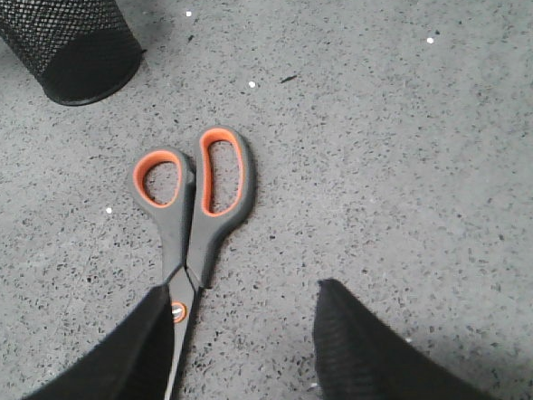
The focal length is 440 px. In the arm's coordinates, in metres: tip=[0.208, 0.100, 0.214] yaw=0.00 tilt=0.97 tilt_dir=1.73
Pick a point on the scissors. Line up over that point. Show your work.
Scissors: pixel (194, 231)
Spot straight below the gripper: (304, 389)
Gap right in the image: about -0.051 m
Gap up in the image: about 0.083 m
Image right, in the arm's axes = (cos(yaw), sin(yaw)) = (cos(0.00), sin(0.00)) = (1.000, 0.000)
Image up, in the arm's axes = (-sin(yaw), cos(yaw)) = (0.000, 1.000)
Move = gap right * image right + gap up * image up = -0.051 * (1.000, 0.000) + 0.083 * (0.000, 1.000) = (-0.051, 0.083) m
Target = tip + move = (0.208, 0.100) + (-0.051, 0.083) = (0.157, 0.183) m
Distance to move = sqrt((-0.051)^2 + 0.083^2) = 0.097 m
Lined up already (within 0.02 m)? 0.097 >= 0.02, so no
